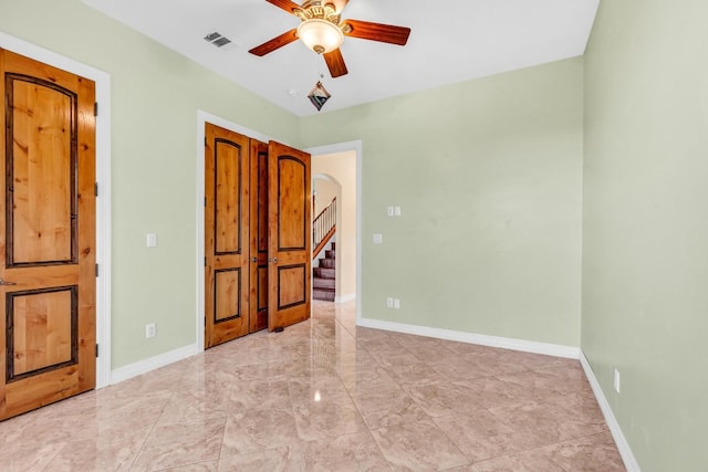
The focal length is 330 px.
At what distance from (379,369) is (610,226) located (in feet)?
6.99

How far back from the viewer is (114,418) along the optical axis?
223 cm

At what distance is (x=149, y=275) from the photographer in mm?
3049

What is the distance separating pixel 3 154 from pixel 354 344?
3304 mm

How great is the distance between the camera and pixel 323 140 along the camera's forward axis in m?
4.86

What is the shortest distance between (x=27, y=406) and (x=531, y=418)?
135 inches

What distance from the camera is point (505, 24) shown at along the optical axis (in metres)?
2.85

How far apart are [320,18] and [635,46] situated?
6.07 ft

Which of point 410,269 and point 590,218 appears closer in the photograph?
point 590,218

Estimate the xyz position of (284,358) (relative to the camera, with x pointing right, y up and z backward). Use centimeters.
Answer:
(-69, -122, -332)

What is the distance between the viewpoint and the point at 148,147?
3035mm

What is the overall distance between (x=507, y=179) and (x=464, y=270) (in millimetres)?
1113

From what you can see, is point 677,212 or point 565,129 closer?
point 677,212

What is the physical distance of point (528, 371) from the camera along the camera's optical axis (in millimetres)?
3021

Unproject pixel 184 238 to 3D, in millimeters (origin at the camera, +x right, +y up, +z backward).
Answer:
(-1713, -22, -3363)

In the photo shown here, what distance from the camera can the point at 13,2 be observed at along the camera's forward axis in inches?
87.8

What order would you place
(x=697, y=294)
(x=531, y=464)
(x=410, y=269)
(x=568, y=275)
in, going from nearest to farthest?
(x=697, y=294) < (x=531, y=464) < (x=568, y=275) < (x=410, y=269)

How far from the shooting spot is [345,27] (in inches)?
91.4

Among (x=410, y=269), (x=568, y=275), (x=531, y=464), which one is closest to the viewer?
(x=531, y=464)

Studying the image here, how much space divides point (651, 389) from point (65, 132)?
3.90 m

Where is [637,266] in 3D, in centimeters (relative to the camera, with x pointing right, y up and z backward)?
(144, -16, -169)

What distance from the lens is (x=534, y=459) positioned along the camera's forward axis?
1834 mm

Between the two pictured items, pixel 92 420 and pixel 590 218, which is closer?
pixel 92 420
